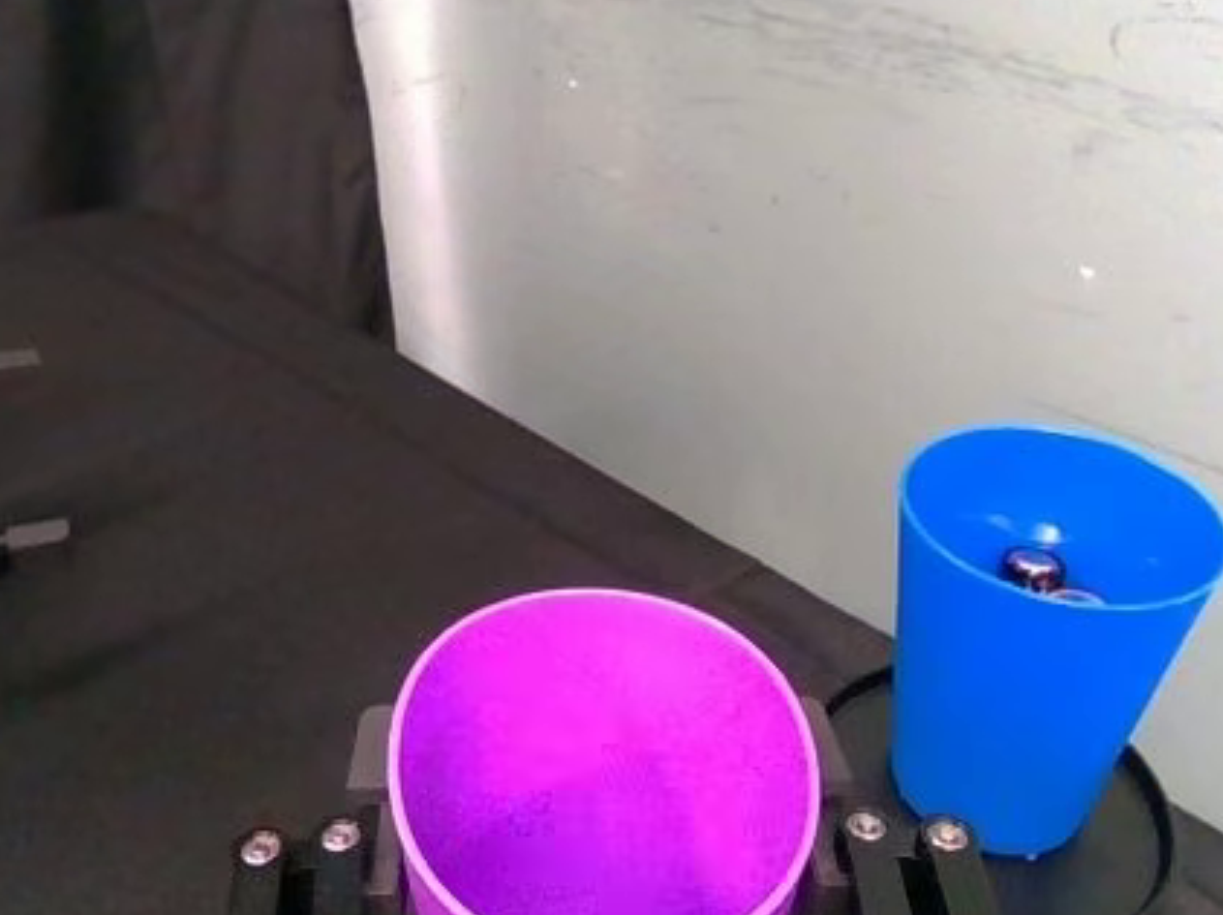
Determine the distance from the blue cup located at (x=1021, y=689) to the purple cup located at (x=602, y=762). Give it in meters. 0.101
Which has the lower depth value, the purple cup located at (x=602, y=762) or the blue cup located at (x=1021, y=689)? purple cup
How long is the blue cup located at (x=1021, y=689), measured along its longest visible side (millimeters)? 94
